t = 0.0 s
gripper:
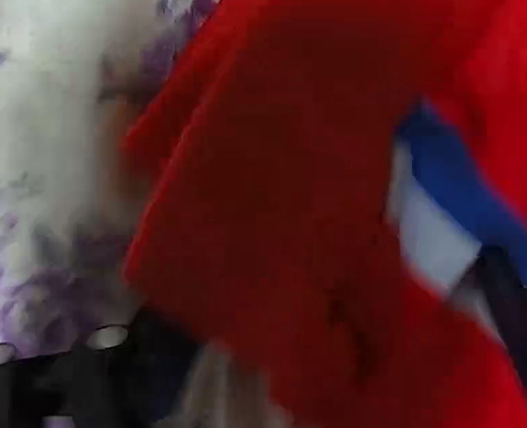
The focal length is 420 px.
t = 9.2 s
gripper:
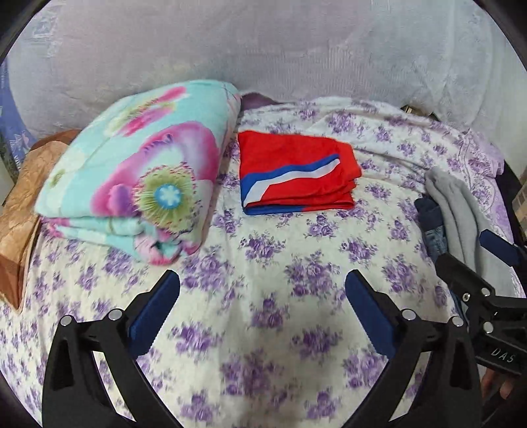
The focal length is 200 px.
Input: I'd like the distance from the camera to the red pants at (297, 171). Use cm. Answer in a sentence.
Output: The estimated depth of the red pants at (297, 171) from the camera is 37.2 cm.
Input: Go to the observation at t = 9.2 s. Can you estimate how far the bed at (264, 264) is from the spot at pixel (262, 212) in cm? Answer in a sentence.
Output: The real-world distance between the spot at pixel (262, 212) and the bed at (264, 264) is approximately 9.4 cm.
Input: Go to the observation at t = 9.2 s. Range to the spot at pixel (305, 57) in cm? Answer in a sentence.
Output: Seen from the camera, the spot at pixel (305, 57) lies at a depth of 37.5 cm.
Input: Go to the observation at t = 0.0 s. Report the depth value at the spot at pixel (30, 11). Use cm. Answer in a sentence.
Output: The camera sees the spot at pixel (30, 11) at a depth of 8.5 cm.
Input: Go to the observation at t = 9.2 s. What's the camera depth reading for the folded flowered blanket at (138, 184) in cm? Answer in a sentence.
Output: From where the picture was taken, the folded flowered blanket at (138, 184) is about 22.4 cm away.
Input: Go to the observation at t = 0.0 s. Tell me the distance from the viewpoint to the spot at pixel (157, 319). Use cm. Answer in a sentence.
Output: The camera is separated from the spot at pixel (157, 319) by 9.0 cm.
